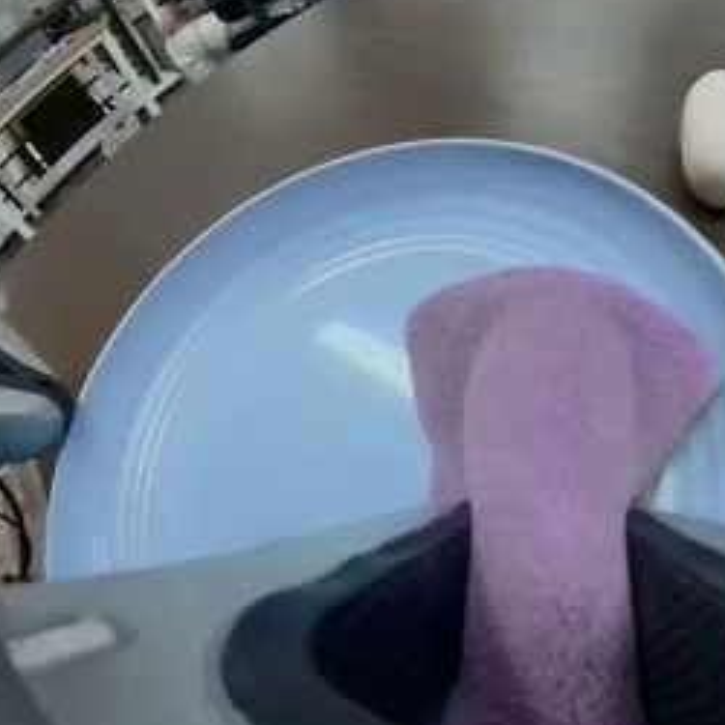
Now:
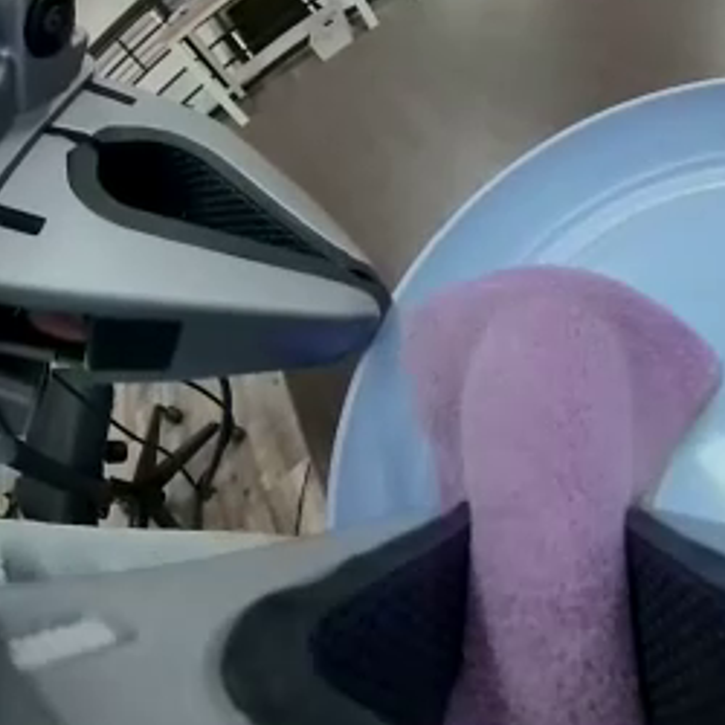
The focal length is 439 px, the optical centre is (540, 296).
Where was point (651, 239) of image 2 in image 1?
[275, 314]
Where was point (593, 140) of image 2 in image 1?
[221, 243]
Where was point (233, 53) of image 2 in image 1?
[28, 167]
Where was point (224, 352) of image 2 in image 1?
out of view
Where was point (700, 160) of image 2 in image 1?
[310, 240]
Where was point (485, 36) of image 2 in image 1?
[203, 147]
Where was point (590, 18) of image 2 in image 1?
[284, 118]
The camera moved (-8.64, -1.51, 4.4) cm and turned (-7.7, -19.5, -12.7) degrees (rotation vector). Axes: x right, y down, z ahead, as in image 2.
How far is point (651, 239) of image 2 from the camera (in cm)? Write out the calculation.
Match in image 1: (275, 314)
Lens distortion: too large to triangulate
Depth by eye ~ 15.4 cm
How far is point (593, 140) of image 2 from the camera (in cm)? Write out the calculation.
Match in image 1: (221, 243)
Lens distortion: too large to triangulate
Depth by eye ~ 15.5 cm
